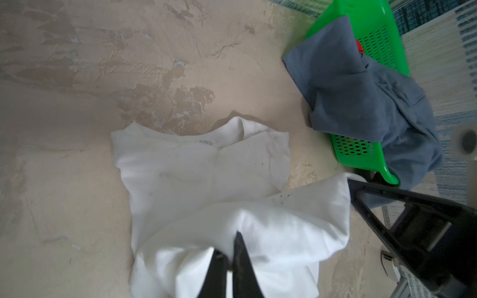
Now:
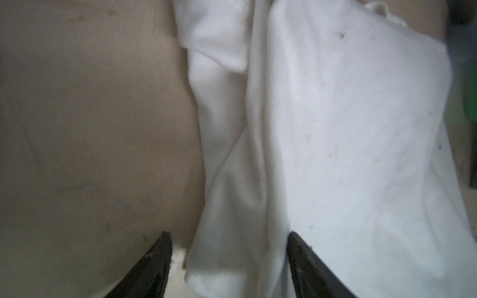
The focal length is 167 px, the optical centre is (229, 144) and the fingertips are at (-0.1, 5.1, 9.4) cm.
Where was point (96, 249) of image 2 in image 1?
[62, 274]
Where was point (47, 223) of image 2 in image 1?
[36, 261]
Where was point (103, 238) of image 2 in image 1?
[67, 268]
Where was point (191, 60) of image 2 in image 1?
[122, 171]
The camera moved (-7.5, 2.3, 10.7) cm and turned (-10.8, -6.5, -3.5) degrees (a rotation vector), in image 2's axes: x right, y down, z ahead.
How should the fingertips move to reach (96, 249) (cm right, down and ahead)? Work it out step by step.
Same point in image 1: (62, 274)
Lens distortion: small, but non-square pixels can throw off triangulation
Depth by eye ≈ 8.5 cm
Right of the camera ≈ -6.8 cm
Down from the camera ≈ 5.0 cm
Offset = (right, down, depth) - fingertips = (-6.8, 5.0, 8.5) - (-0.1, 5.1, 9.4) = (-6.7, -0.1, -0.9) cm
Is that point where the fingertips would close? no
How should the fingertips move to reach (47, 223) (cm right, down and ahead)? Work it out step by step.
Same point in image 1: (36, 261)
Lens distortion: small
With the camera's turn undone = (36, 261) rotated by (10.8, 6.5, 3.5) degrees = (85, 201)
Parallax in x = 85 - 47 = 38 px
Pixels from centre = 85 - 229 = -144 px
Depth = (focal length × move right - pixels from centre × move ahead) / parallax = (167 × (-7.5) - (-144) × 10.7) / 38 = (-1252.5 - (-1540.8)) / 38 = 288.3 / 38 = 7.6 cm
Right of the camera ≈ -8.3 cm
Down from the camera ≈ 3.4 cm
Offset = (right, down, depth) - fingertips = (-8.3, 3.4, 7.6) - (-0.1, 5.1, 9.4) = (-8.2, -1.7, -1.8) cm
Is that point where the fingertips would close? no
